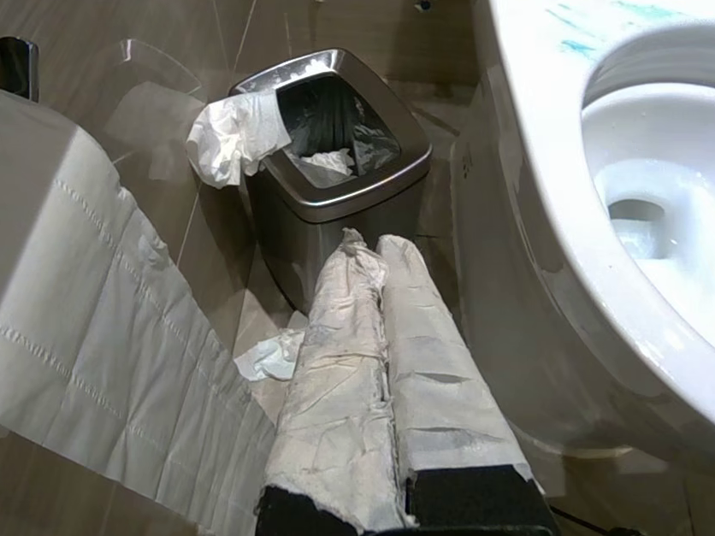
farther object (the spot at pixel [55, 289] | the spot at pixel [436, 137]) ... The spot at pixel [436, 137]
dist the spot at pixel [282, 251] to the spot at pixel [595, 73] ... 0.399 meters
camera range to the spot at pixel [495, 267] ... 0.776 meters
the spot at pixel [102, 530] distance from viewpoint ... 0.401 meters
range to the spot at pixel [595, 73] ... 0.524 meters
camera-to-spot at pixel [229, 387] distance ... 0.378 meters
